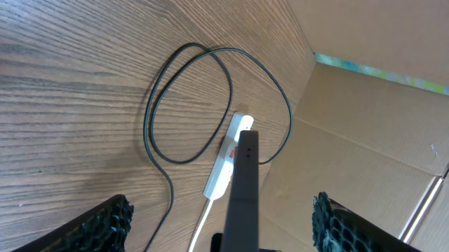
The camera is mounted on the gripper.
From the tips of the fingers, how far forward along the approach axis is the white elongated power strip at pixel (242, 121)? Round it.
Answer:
Around 37 cm forward.
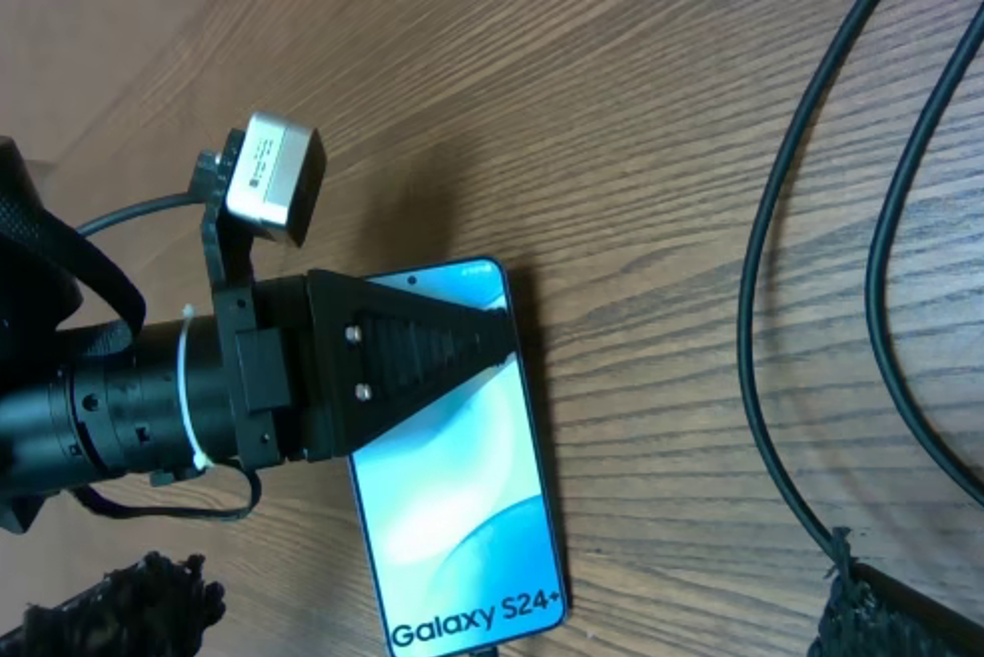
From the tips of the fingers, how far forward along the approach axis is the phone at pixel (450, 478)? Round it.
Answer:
Around 15 cm forward.
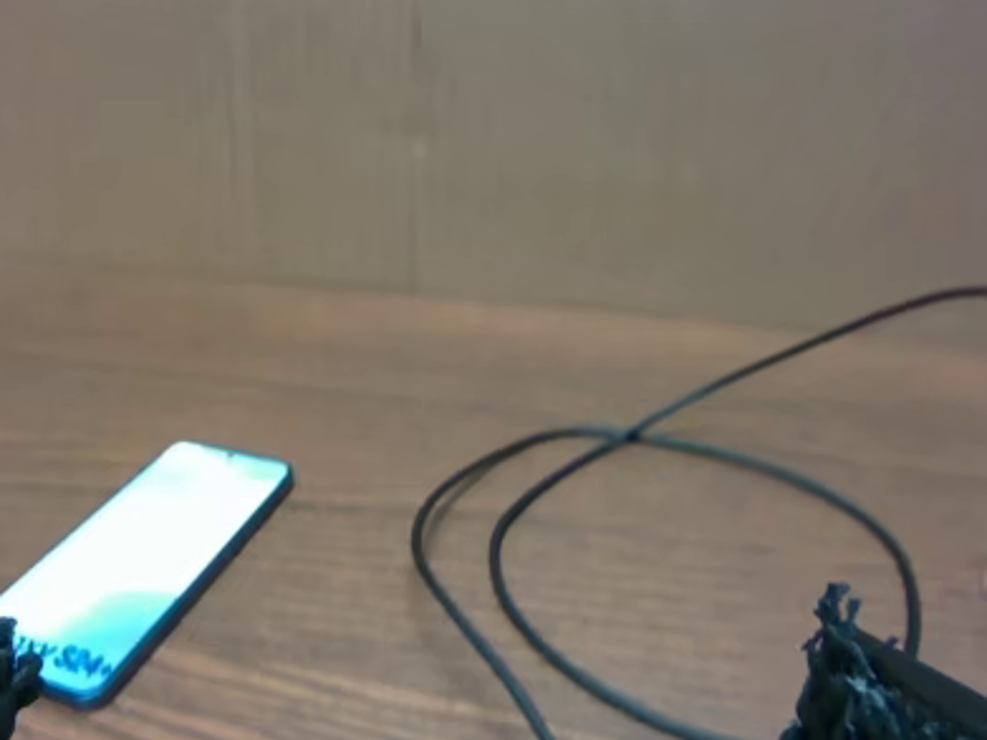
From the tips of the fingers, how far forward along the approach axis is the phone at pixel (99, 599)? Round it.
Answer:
Around 20 cm forward.
